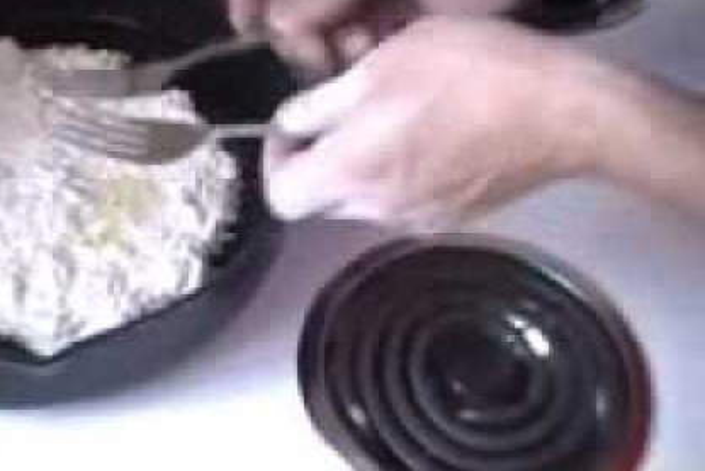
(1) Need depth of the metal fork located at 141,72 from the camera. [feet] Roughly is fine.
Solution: Approximately 4 feet.
